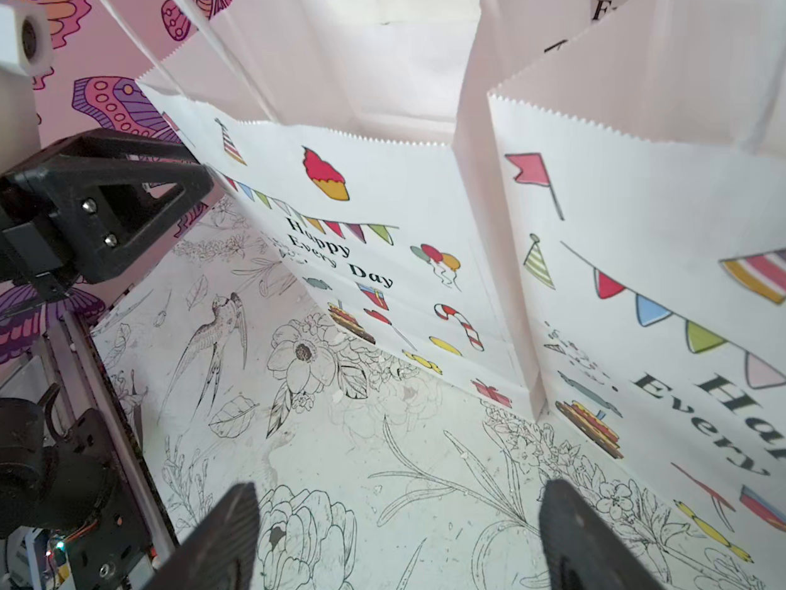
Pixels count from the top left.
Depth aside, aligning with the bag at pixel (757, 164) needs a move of 0.069 m right and 0.068 m up.
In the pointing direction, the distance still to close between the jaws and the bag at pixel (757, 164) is 0.019 m.
